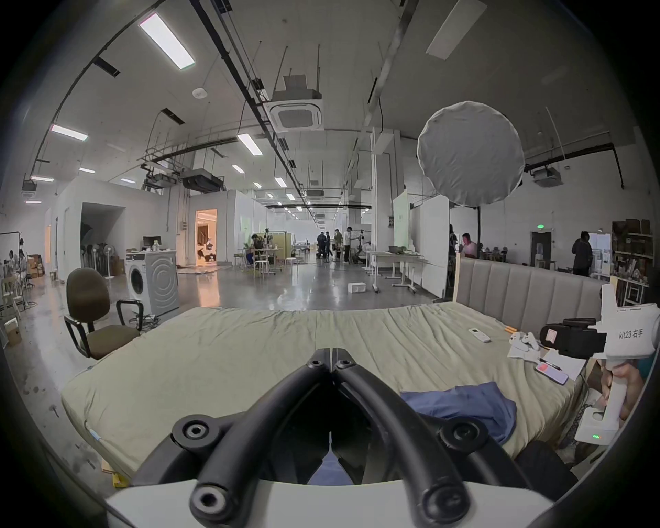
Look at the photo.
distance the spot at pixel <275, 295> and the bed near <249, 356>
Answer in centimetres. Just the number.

294.2

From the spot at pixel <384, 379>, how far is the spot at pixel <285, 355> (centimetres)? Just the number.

38.7

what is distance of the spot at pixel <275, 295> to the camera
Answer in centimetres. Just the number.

351.8

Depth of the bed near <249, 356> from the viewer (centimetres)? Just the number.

67.1

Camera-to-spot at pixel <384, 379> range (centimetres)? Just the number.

55.8

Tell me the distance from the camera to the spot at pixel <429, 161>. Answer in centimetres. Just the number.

124.8

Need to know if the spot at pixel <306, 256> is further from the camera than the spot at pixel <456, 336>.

Yes.

